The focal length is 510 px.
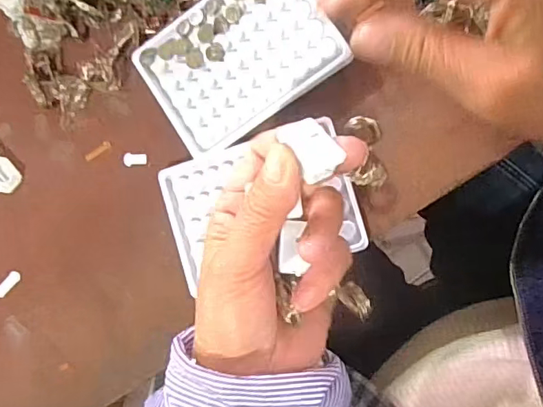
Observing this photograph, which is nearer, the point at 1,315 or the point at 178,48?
the point at 178,48

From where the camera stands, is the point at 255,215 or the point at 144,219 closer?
the point at 255,215

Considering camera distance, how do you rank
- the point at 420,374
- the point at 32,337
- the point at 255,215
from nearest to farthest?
the point at 255,215
the point at 420,374
the point at 32,337

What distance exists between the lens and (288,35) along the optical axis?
351mm

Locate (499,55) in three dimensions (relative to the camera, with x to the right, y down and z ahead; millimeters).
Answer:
(88, -57, 187)

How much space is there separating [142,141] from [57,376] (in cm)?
18.8

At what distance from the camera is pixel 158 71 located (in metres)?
0.372

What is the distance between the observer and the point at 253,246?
22.9 cm

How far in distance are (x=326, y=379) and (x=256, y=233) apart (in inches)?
3.23

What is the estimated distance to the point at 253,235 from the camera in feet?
0.747

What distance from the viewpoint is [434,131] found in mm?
333

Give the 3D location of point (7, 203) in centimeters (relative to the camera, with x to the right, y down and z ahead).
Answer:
(-20.3, 0.0, 41.6)

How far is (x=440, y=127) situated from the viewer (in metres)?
0.331

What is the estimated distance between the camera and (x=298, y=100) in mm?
353

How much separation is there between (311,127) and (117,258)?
0.227 meters

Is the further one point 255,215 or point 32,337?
point 32,337

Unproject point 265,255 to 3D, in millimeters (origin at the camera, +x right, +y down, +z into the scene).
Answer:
(-2, 24, 232)

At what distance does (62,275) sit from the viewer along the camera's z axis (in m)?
0.403

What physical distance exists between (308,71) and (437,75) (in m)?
0.155

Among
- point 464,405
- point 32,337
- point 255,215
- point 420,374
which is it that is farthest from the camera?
point 32,337

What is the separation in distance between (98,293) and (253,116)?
17.8cm

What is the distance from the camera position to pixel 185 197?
0.371 meters

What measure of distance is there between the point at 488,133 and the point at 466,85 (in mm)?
142
